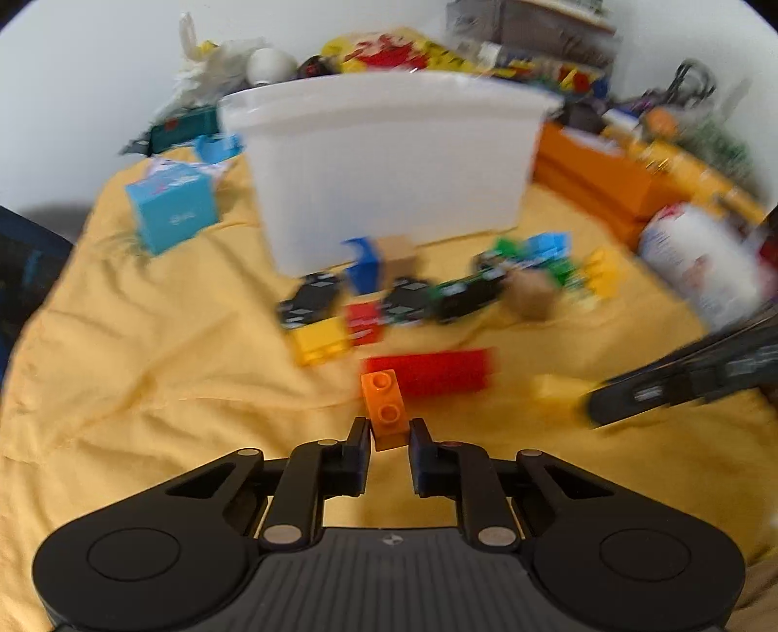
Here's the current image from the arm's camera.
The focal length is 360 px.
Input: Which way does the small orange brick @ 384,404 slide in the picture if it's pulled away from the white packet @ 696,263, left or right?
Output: left
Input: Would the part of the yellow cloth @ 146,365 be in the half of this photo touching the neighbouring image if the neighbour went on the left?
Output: yes
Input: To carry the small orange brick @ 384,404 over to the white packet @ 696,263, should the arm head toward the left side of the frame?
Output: no
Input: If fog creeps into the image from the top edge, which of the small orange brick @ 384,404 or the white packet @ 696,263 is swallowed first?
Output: the white packet
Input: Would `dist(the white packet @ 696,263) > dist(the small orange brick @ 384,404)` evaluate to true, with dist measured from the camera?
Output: yes
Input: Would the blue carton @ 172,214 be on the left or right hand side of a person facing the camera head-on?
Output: right
